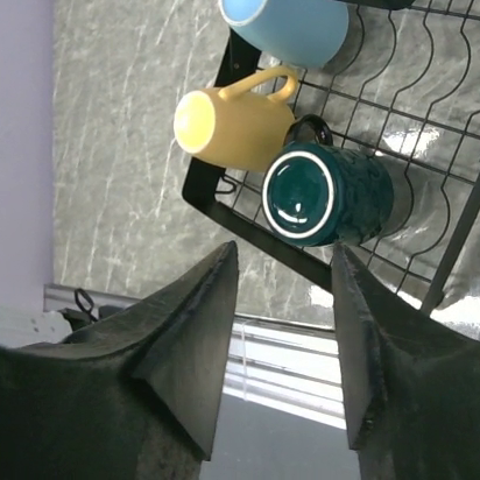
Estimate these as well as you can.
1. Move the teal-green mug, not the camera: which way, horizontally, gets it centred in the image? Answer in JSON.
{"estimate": "left"}
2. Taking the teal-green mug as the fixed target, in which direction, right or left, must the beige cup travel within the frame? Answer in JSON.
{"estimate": "right"}
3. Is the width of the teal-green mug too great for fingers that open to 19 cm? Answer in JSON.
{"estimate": false}
